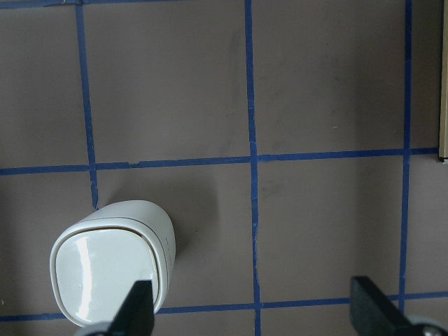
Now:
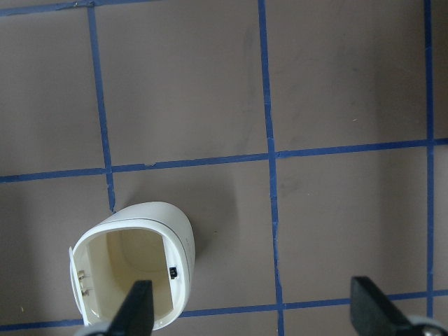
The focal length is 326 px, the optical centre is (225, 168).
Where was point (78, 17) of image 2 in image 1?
[65, 14]
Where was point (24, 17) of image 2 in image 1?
[12, 13]
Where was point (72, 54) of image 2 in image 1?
[59, 52]
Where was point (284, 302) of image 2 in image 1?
[262, 301]
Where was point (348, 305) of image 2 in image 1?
[322, 306]
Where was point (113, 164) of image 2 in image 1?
[97, 161]
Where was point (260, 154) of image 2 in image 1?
[242, 157]
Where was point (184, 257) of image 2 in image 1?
[163, 256]
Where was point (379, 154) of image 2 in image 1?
[357, 161]
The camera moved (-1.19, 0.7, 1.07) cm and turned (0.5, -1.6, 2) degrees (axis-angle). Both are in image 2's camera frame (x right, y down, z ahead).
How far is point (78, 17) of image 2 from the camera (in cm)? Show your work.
In image 1: (65, 14)
Lens distortion: small
With the camera's turn undone = (65, 14) rotated by (-0.5, 1.6, -2) degrees = (72, 25)
Parallax in y = 25 - 17 = 8 px, too small to triangulate
Depth: about 45.3 cm
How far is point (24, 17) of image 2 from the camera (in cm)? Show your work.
In image 1: (12, 13)
Lens distortion: small
With the camera's turn undone = (12, 13) rotated by (-0.5, 1.6, -2) degrees = (20, 26)
Parallax in y = 26 - 17 = 9 px, too small to triangulate
Depth: about 45.3 cm
